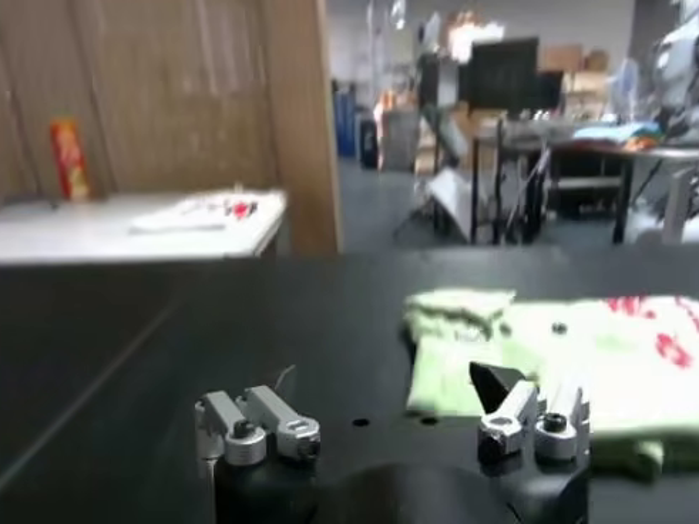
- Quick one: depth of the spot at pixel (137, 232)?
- 0.92 m
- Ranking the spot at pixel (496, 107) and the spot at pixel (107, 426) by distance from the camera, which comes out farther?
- the spot at pixel (496, 107)
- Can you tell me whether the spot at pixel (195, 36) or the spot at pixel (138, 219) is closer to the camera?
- the spot at pixel (138, 219)
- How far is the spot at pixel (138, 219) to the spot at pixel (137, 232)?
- 0.07 m
